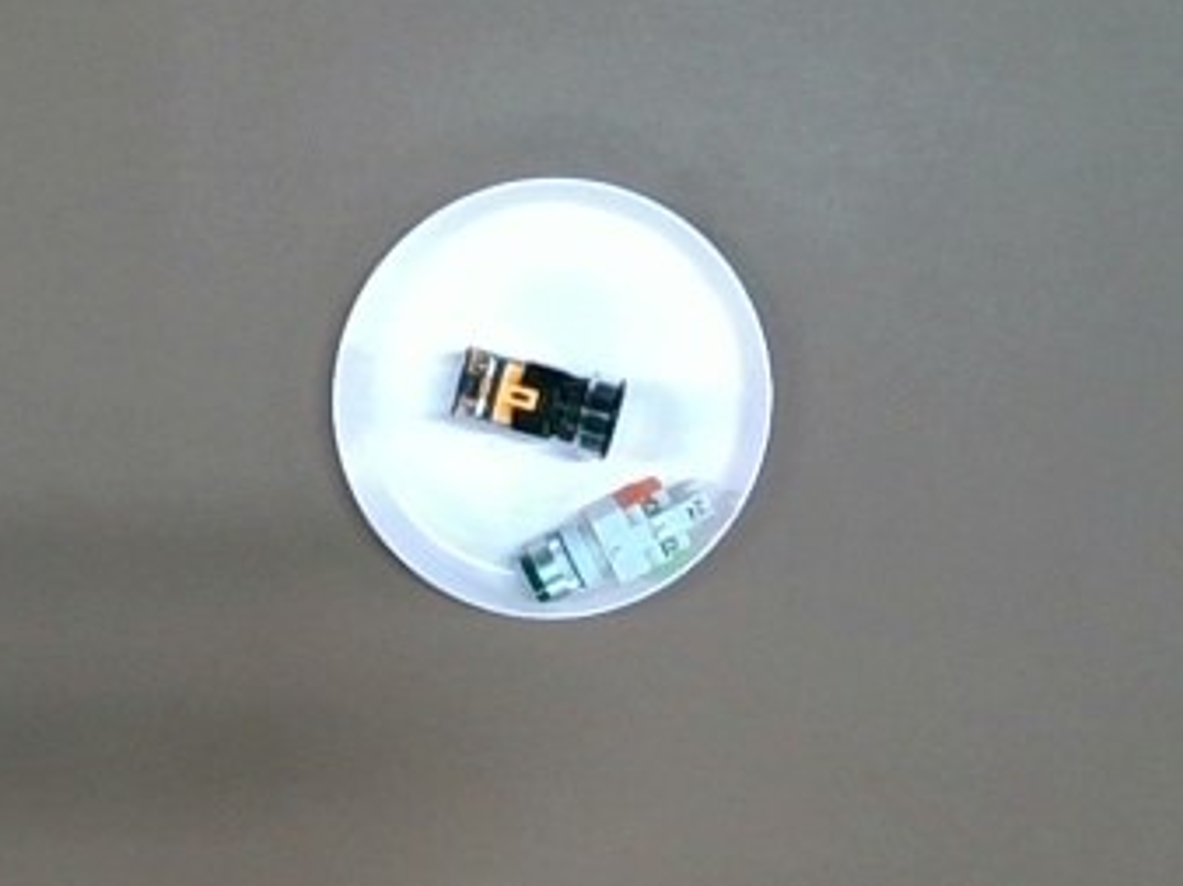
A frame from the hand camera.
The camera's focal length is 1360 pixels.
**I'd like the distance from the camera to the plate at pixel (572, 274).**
roughly 0.570 m

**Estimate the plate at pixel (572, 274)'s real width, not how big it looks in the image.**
roughly 0.185 m

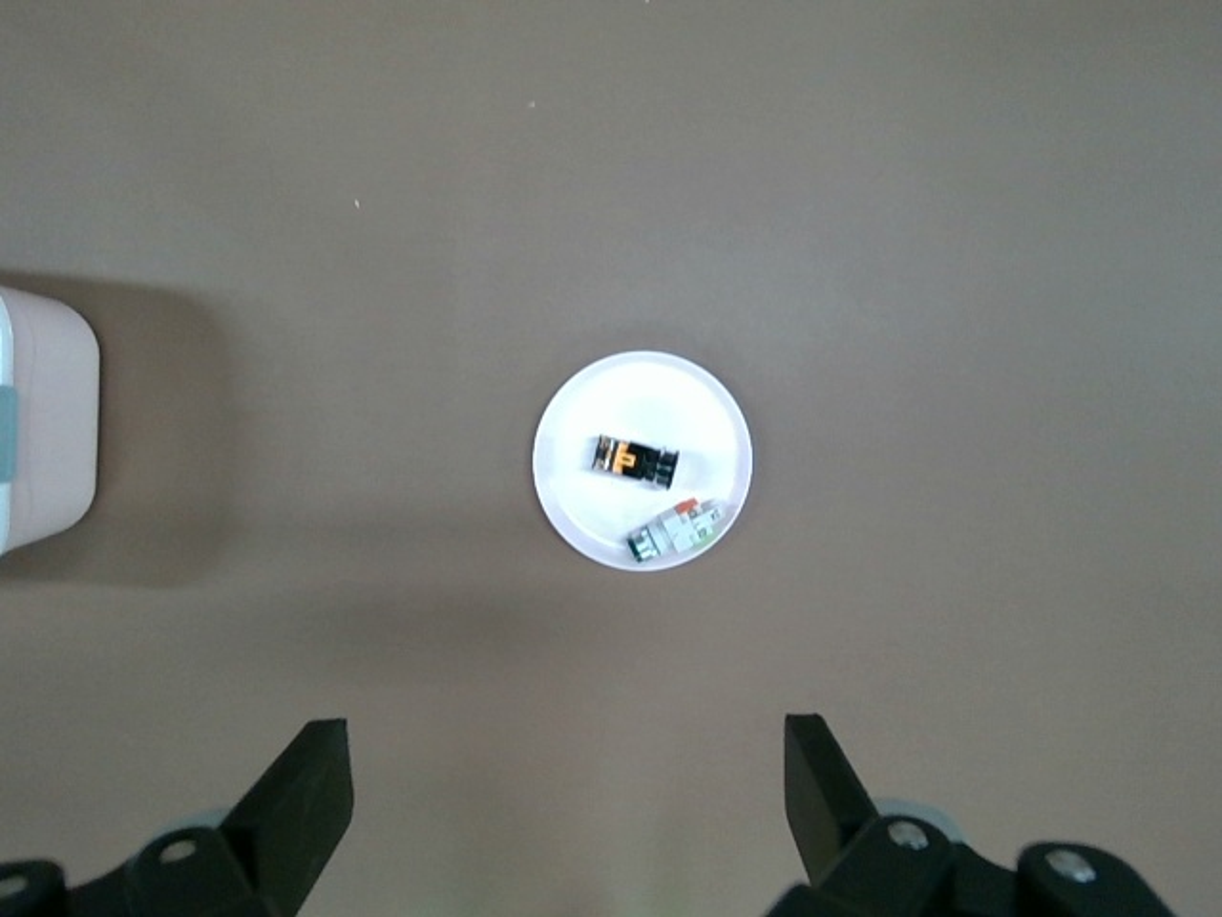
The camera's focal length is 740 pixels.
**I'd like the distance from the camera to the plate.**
roughly 0.629 m

